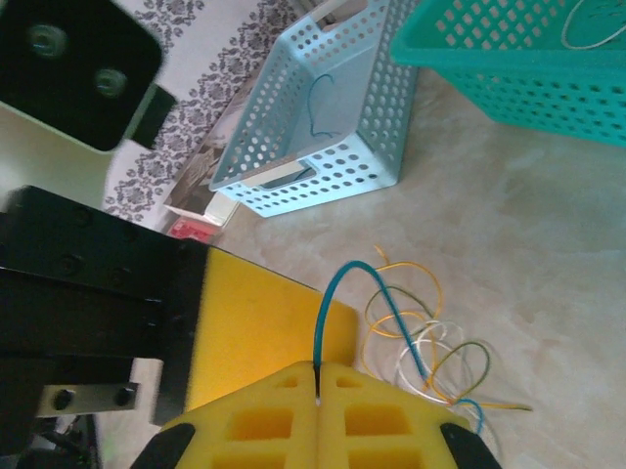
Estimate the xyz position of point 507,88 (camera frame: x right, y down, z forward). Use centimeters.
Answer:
(12.6, -9.8, 24.8)

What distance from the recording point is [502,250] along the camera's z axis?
0.264 metres

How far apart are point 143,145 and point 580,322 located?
236 millimetres

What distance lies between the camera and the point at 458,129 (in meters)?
0.350

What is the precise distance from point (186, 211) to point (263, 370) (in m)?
0.489

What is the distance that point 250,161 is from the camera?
48.4 centimetres

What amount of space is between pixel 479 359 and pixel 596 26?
27.8 cm

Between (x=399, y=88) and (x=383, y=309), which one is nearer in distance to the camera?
(x=383, y=309)

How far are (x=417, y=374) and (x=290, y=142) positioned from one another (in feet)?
1.233

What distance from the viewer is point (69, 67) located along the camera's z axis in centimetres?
9.6

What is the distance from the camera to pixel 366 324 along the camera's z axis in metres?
0.306

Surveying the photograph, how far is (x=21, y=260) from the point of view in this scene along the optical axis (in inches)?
3.91

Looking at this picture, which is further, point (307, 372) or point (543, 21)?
point (543, 21)

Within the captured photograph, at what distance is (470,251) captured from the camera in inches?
10.99

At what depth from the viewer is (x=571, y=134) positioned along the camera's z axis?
26.3 centimetres

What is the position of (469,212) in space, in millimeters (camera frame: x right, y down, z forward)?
(120, -20, 297)

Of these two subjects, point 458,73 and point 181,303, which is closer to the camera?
point 181,303

